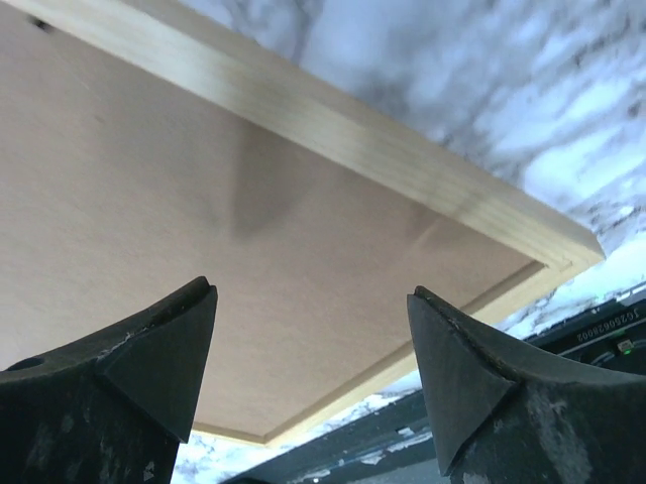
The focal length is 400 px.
the spot at 621,157 camera distance	5.4 inches
farther of the spot at 607,192 and the spot at 195,44	the spot at 607,192
the spot at 611,330 compared to the spot at 483,218, nearer	the spot at 483,218
more distant: the spot at 571,167 or the spot at 86,277	the spot at 86,277
the spot at 483,218–the spot at 571,167 distance	1.4 inches
